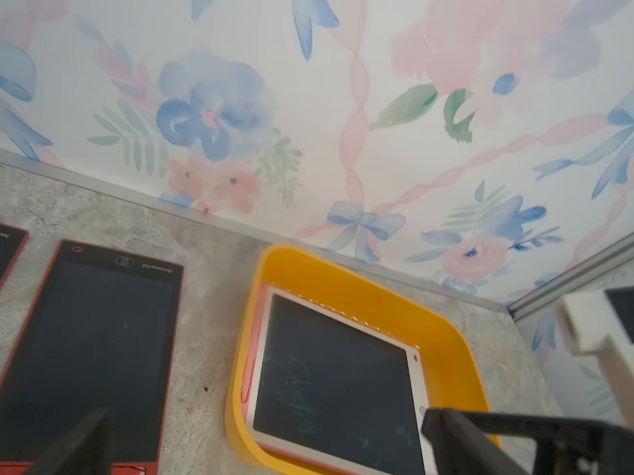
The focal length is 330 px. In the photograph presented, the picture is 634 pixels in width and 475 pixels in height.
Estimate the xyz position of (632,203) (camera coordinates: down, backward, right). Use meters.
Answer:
(-0.057, -0.663, 0.553)

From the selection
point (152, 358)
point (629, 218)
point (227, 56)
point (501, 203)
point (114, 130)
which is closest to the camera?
point (152, 358)

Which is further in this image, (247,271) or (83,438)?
(247,271)

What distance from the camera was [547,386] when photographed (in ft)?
2.343

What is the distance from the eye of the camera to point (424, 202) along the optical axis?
0.584 m

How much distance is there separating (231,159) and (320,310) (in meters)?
0.244

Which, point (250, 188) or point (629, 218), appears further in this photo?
point (629, 218)

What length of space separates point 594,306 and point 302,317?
12.60 inches

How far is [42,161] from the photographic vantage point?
395mm

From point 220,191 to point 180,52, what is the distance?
0.188 m

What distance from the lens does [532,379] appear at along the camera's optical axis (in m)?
0.701

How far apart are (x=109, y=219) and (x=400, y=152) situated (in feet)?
1.353

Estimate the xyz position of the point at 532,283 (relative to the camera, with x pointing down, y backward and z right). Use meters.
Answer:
(0.098, -0.816, 0.480)

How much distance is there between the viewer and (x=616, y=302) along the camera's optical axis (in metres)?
0.212

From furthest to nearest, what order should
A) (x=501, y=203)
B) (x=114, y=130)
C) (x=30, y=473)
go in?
(x=501, y=203) > (x=114, y=130) > (x=30, y=473)

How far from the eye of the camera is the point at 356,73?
406 mm

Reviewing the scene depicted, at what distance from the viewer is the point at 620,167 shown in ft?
1.952

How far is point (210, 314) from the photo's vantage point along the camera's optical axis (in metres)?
0.399

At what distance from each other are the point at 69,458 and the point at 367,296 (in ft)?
1.468

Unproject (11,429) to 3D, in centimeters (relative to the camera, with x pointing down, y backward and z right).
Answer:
(14.6, -23.8, -24.8)

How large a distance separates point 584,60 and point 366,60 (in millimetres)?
275

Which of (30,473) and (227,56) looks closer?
(30,473)

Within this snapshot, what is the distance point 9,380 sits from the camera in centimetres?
25.3
